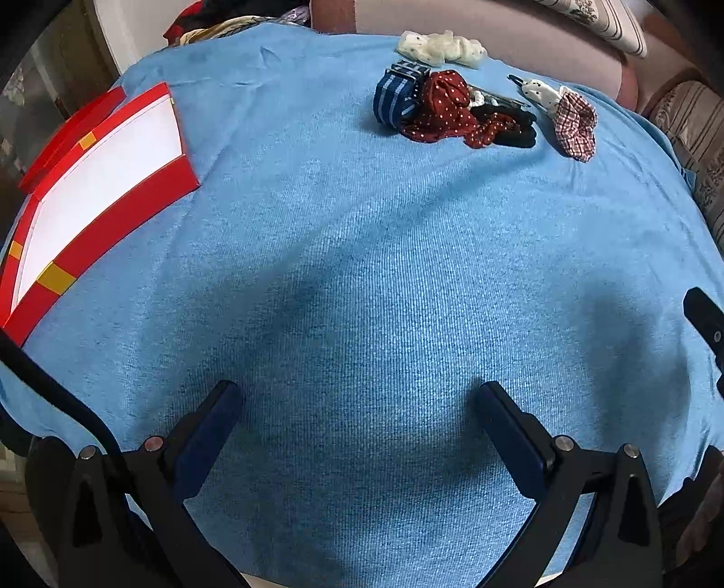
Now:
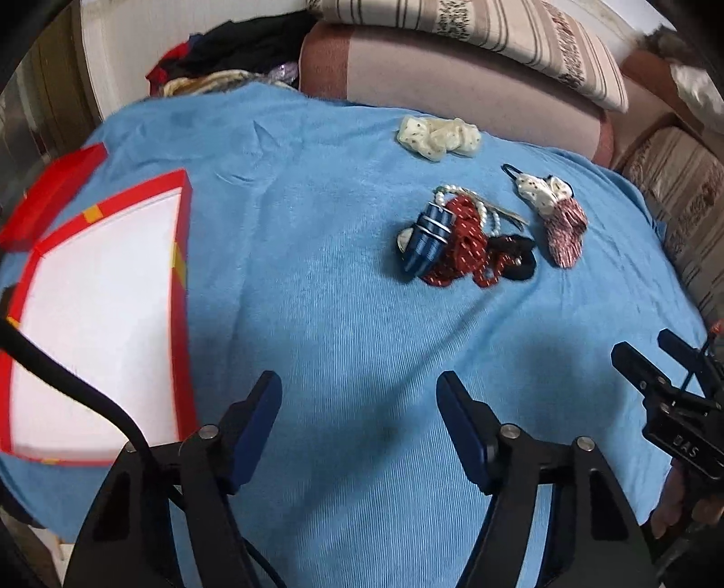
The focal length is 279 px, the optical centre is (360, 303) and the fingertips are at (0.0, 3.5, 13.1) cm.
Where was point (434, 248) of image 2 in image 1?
[402, 84]
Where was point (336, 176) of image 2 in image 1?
[330, 72]
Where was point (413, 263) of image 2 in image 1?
[383, 101]
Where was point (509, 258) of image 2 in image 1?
[503, 124]
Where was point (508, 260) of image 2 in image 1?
[502, 126]
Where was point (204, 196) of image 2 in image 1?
[208, 100]
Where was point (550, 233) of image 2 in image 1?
[555, 121]
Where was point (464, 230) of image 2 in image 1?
[440, 78]
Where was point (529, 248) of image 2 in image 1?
[528, 121]
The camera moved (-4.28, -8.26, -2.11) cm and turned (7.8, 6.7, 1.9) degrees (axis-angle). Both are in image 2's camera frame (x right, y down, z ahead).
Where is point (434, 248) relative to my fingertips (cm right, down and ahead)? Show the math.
In image 1: (402, 84)
Lens distortion: too large to triangulate
Estimated depth ≈ 17.6 cm
Right of the camera ≈ 4.8 cm
Down from the camera ≈ -3.6 cm
From the fingertips = (right, down, depth) - fingertips = (4.8, -3.6, 17.6) - (0.0, 3.5, 13.1) = (4.8, -7.1, 4.5) cm
If I closed now, would that point be between the fingertips? no
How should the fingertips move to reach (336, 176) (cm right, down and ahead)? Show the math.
In image 1: (330, 72)
Lens distortion: too large to triangulate
Estimated depth ≈ 27.3 cm
Right of the camera ≈ -2.6 cm
Down from the camera ≈ -13.5 cm
From the fingertips = (right, down, depth) - fingertips = (-2.6, -13.5, 27.3) - (0.0, 3.5, 13.1) = (-2.6, -17.0, 14.2) cm
If I closed now, would that point be between the fingertips? no
